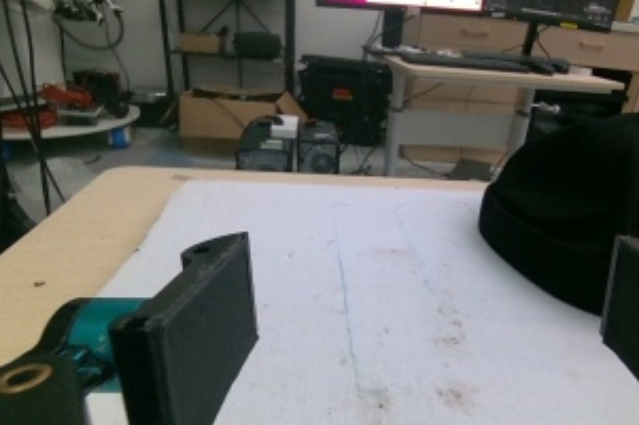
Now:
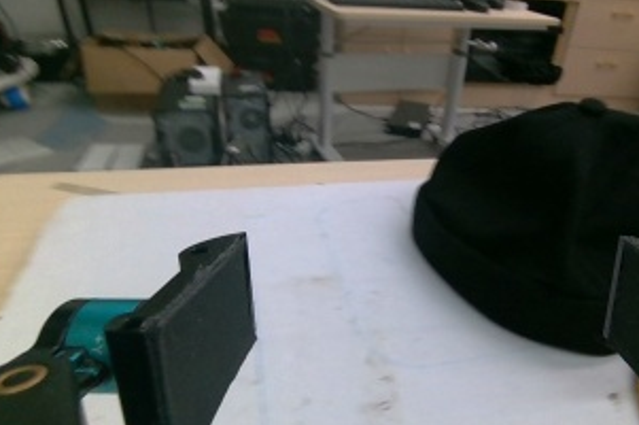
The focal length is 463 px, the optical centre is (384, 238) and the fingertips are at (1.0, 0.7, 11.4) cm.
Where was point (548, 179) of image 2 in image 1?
[608, 171]
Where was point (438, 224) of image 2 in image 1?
[504, 210]
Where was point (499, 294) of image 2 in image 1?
[560, 267]
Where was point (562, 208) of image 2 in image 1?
[621, 195]
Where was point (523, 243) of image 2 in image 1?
[583, 224]
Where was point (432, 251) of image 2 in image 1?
[496, 239]
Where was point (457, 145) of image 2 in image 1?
[523, 150]
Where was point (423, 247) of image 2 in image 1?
[488, 237]
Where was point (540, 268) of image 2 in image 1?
[599, 244]
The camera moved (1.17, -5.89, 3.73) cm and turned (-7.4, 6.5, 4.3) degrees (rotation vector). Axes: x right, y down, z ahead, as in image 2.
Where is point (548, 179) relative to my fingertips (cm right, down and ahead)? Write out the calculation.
Same point in image 1: (608, 171)
Lens distortion: small
Without the rotation = (608, 171) rotated by (7.4, -6.5, -4.3) degrees = (544, 98)
Shift in y = 98 - 179 = -81 px
Pixels from centre = 98 - 238 = -140 px
Depth = (focal length * move down - pixels from centre * move ahead) / shift = (463 * (-5.89) - (-140) * 3.73) / (-81) = (-2727.07 - (-522.2)) / (-81) = -2204.87 / (-81) = 27.2 cm
Right of the camera = (x - centre x) * depth / focal length = (548 - 384) * 27.2 / 463 = 9.6 cm
Down from the camera = (y - centre y) * depth / focal length = (179 - 238) * 27.2 / 463 = -3.5 cm
Offset = (right, down, depth) - fingertips = (9.6, -3.5, 27.2) - (1.0, 0.7, 11.4) = (8.6, -4.2, 15.8) cm
Would the fingertips close on that exact spot? no
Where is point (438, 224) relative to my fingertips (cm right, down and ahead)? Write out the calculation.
Same point in image 1: (504, 210)
Lens distortion: small
Without the rotation = (504, 210) rotated by (7.4, -6.5, -4.3) degrees = (446, 143)
Shift in y = 143 - 224 = -81 px
Pixels from centre = 143 - 238 = -95 px
Depth = (focal length * move down - pixels from centre * move ahead) / shift = (463 * (-5.89) - (-95) * 3.73) / (-81) = (-2727.07 - (-354.35)) / (-81) = -2372.72 / (-81) = 29.3 cm
Right of the camera = (x - centre x) * depth / focal length = (438 - 384) * 29.3 / 463 = 3.4 cm
Down from the camera = (y - centre y) * depth / focal length = (224 - 238) * 29.3 / 463 = -0.9 cm
Offset = (right, down, depth) - fingertips = (3.4, -0.9, 29.3) - (1.0, 0.7, 11.4) = (2.4, -1.6, 17.9) cm
Would the fingertips close on that exact spot? no
